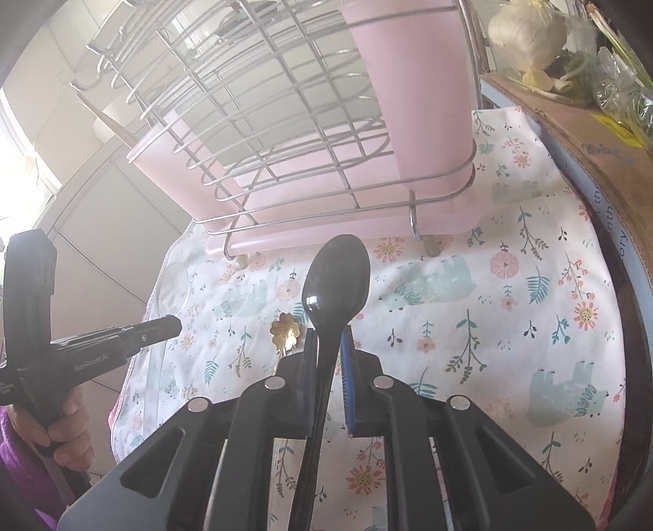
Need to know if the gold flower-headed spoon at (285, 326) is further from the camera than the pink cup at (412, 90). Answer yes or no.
yes
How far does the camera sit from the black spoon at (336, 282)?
about 11.6 cm
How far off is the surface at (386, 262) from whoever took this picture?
about 18.7 cm
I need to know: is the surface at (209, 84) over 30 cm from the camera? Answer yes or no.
yes
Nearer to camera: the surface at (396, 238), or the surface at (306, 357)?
the surface at (306, 357)
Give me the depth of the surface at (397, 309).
about 16.2 cm
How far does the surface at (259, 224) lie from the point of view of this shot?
about 21.3 cm
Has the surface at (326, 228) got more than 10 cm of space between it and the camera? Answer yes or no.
yes
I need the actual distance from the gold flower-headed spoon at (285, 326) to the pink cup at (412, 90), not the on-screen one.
about 17.7 cm
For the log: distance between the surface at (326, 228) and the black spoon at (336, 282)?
about 8.0 cm
